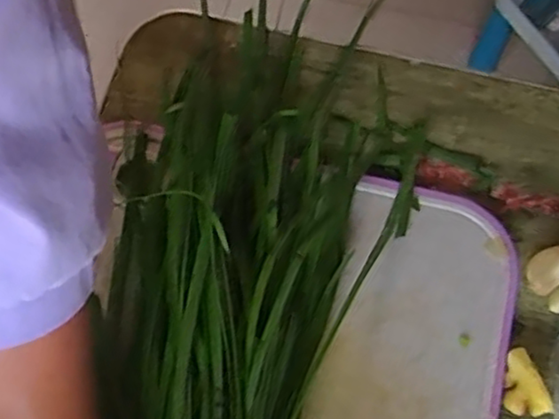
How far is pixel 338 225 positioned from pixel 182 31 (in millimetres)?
170

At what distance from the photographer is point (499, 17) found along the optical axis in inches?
42.03

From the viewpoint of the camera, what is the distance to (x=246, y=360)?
1.126ft

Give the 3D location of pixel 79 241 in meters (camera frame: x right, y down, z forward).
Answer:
(-0.075, 0.012, 0.258)

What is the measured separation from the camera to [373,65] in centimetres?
43.9

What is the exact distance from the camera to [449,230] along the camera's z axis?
39.6 cm

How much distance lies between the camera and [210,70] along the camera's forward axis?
1.406 feet

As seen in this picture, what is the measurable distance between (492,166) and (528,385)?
13.1 centimetres

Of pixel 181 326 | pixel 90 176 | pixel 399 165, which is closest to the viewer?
pixel 90 176

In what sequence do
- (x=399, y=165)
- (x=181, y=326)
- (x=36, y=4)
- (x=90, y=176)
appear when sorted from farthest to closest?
(x=399, y=165), (x=181, y=326), (x=90, y=176), (x=36, y=4)

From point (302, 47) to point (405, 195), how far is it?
116 millimetres

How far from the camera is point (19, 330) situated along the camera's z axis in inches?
10.74

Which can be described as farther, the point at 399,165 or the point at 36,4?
the point at 399,165

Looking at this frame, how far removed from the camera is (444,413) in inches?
14.27

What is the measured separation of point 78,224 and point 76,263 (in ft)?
0.078

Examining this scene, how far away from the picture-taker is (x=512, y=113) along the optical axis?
426mm

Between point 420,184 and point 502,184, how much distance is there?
48 mm

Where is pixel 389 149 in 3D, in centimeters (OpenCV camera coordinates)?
(6.6, -3.6, 42.0)

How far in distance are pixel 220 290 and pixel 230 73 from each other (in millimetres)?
145

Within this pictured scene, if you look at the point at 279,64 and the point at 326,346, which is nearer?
the point at 326,346

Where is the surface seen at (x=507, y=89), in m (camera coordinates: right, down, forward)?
(0.142, -0.074, 0.434)

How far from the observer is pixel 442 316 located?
0.377 metres

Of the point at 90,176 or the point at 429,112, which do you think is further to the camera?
the point at 429,112
